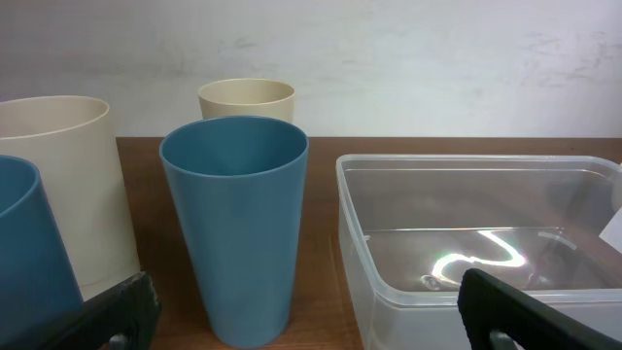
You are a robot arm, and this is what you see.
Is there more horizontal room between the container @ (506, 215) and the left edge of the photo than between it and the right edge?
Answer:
yes
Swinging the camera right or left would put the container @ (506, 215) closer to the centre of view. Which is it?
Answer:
right
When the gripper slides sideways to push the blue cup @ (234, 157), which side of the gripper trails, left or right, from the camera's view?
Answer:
right
